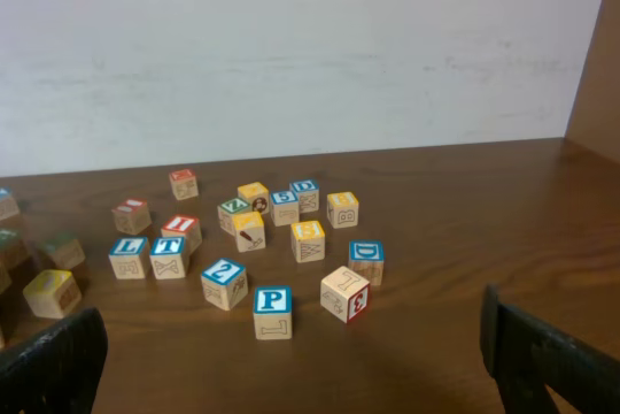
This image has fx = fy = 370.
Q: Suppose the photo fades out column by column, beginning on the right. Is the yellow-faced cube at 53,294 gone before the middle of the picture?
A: No
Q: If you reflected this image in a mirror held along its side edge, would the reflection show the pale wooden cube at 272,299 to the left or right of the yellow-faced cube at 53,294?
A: Left
